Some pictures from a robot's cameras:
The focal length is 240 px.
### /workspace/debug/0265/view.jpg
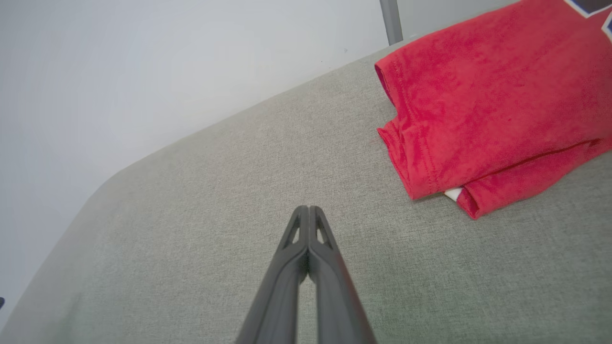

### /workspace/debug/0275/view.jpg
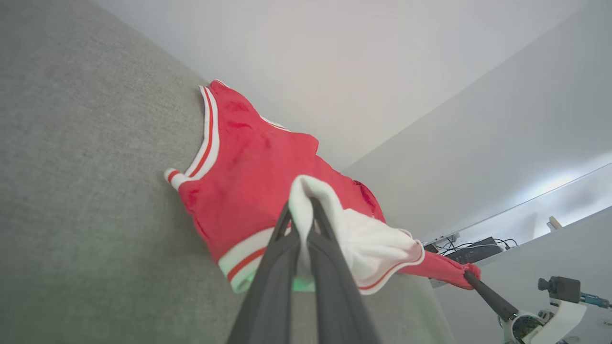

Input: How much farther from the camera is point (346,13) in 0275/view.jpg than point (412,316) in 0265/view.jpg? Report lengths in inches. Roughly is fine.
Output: 11 inches.
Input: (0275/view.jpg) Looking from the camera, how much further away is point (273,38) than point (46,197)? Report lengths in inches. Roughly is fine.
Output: Approx. 13 inches.
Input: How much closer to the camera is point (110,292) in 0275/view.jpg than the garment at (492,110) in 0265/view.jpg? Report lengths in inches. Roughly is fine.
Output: 2 inches.
